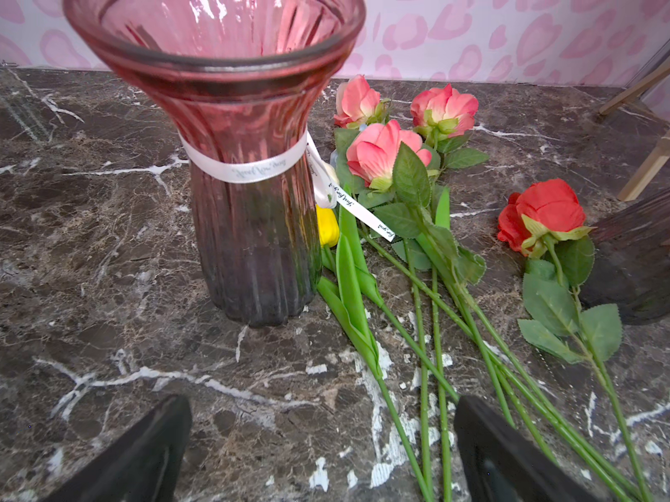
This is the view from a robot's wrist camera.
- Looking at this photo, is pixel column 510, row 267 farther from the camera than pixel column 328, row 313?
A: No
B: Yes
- B
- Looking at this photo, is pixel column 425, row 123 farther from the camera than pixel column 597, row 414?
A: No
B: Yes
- B
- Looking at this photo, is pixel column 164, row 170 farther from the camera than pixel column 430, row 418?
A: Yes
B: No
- A
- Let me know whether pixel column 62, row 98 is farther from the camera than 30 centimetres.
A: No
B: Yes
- B
